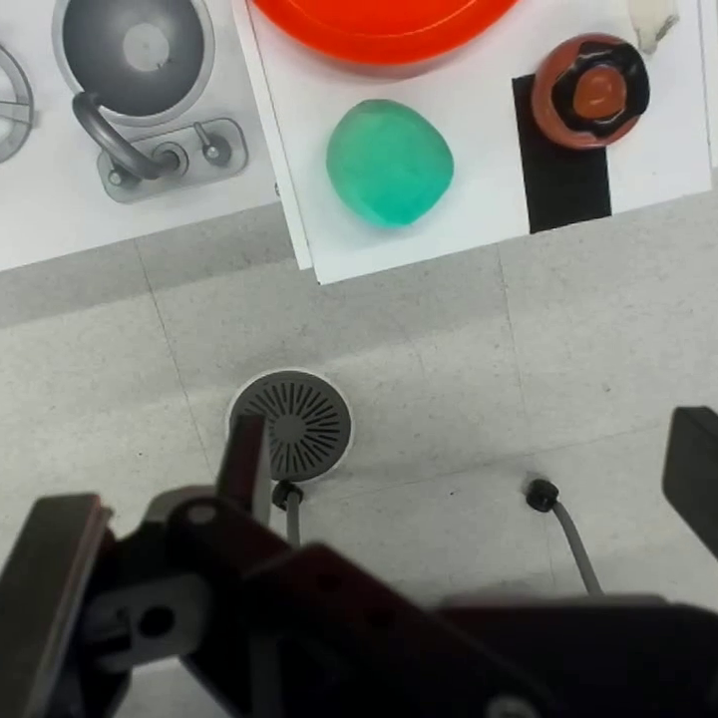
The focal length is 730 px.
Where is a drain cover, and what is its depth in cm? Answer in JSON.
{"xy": [302, 407], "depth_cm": 131.6}
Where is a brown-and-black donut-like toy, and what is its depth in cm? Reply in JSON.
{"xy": [590, 96], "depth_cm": 38.6}
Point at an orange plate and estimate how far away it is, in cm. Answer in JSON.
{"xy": [364, 31], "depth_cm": 39.2}
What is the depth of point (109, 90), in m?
0.757
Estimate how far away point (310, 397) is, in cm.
131.1
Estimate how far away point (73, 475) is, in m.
1.374
